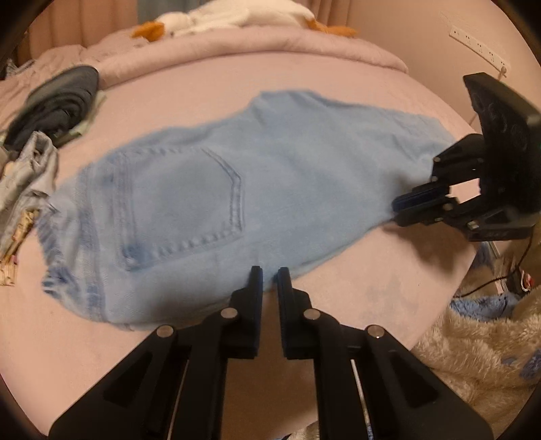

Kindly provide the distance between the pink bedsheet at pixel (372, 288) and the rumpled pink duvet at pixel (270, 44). about 623 millimeters
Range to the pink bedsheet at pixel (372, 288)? about 135 millimeters
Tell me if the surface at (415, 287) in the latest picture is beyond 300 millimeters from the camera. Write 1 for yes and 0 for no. 0
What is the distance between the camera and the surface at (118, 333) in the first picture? about 98 millimeters
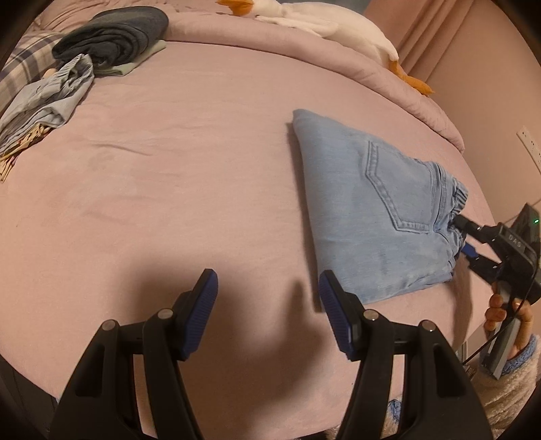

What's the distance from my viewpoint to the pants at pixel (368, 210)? about 153 millimeters
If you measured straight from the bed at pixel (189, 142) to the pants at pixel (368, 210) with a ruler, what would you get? about 172 millimeters
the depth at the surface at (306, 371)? about 111 millimeters
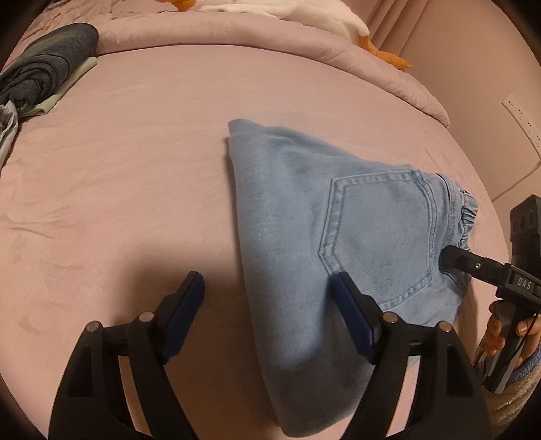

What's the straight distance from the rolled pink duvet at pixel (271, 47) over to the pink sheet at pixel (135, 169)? about 409 millimeters
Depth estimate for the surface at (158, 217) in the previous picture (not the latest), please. about 135 millimeters
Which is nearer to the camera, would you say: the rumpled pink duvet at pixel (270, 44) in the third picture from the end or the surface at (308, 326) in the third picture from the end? the surface at (308, 326) in the third picture from the end
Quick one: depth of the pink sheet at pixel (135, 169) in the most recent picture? about 128 millimeters
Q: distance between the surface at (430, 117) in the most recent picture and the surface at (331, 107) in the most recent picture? about 607 millimeters
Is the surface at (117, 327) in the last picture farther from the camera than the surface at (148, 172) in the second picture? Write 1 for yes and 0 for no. 0
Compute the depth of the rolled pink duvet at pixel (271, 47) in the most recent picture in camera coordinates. about 334 millimeters
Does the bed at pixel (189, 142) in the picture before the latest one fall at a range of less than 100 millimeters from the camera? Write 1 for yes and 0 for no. 0
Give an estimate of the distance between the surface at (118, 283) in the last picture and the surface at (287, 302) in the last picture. about 95 millimeters
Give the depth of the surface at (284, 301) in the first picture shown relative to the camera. about 90 millimeters
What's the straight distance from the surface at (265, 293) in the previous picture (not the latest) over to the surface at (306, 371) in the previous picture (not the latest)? about 63 millimeters
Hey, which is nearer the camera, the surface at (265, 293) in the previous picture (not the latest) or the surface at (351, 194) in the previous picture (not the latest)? the surface at (265, 293) in the previous picture (not the latest)
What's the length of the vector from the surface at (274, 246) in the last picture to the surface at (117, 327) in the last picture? about 85 millimeters
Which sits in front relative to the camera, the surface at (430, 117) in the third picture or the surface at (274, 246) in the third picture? the surface at (274, 246) in the third picture
